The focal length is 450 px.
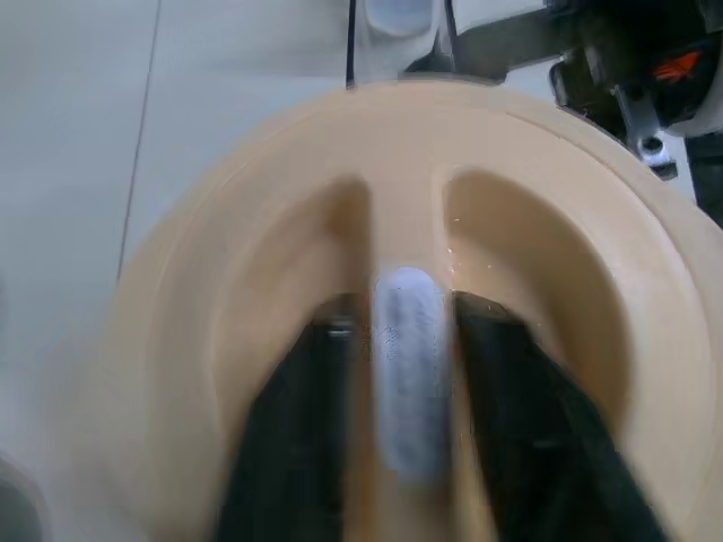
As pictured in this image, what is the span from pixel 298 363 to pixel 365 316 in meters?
0.023

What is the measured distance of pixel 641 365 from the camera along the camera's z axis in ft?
0.306

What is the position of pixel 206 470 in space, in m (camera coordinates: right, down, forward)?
(-0.031, 0.040, 0.090)

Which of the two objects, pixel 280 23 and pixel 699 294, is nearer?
pixel 699 294

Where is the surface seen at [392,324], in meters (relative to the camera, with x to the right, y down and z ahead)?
(0.007, 0.010, 0.088)

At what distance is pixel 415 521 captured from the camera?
0.079 m

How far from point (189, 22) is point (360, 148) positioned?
0.305m

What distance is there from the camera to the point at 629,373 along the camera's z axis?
0.307 ft

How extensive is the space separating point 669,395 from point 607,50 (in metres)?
0.113

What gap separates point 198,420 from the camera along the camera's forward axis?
0.092m

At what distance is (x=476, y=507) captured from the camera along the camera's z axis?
0.079 metres

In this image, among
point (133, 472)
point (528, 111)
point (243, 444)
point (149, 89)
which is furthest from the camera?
point (149, 89)

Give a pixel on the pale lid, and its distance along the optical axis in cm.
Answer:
(542, 225), 10.9 cm

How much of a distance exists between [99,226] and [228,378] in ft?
0.832

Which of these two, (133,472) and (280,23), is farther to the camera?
(280,23)

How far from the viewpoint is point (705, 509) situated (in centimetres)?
8.3

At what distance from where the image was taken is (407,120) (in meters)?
0.113

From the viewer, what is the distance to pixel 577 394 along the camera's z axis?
0.231ft
